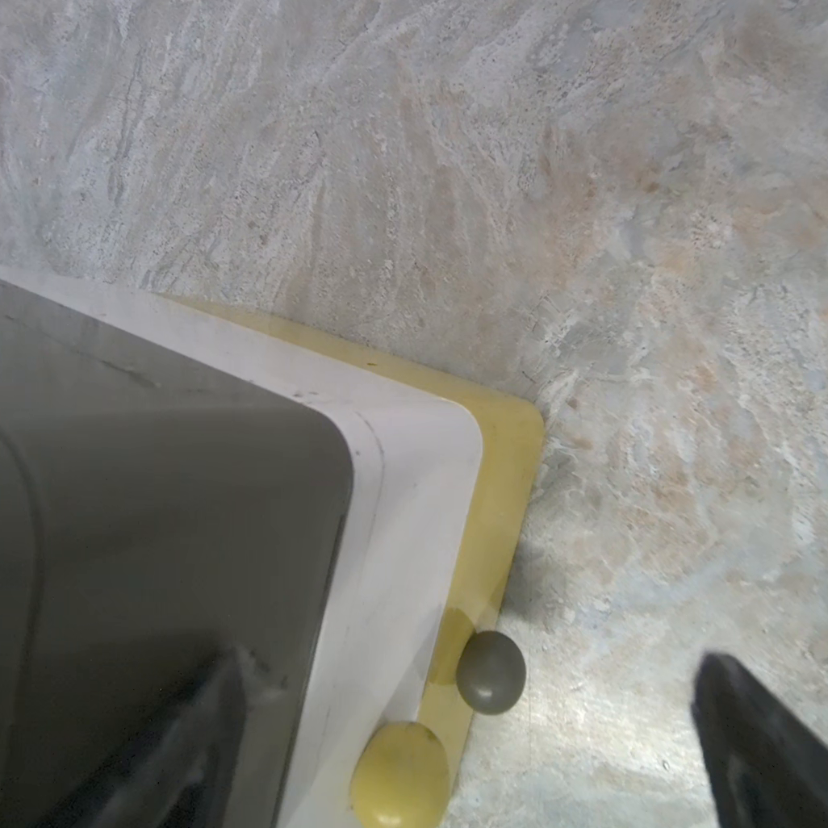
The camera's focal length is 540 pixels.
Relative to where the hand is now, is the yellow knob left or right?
Left

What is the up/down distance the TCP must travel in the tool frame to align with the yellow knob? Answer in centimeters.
Down 8.3 cm

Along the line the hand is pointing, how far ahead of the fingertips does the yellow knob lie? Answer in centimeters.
~2.9 cm

